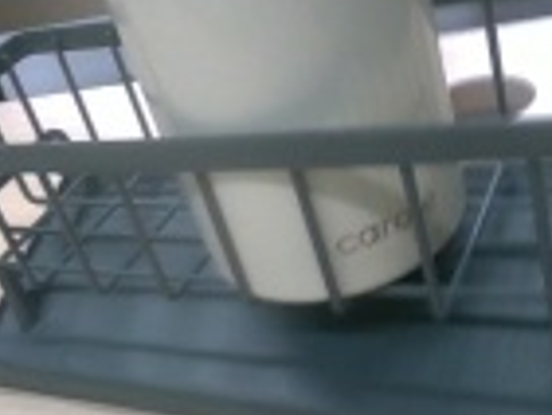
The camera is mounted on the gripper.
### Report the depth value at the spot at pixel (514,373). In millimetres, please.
244

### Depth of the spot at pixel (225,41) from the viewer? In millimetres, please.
209

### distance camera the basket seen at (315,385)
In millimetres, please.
260

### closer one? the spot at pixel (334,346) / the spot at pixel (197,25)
spot at pixel (197,25)

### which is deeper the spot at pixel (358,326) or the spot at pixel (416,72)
spot at pixel (358,326)

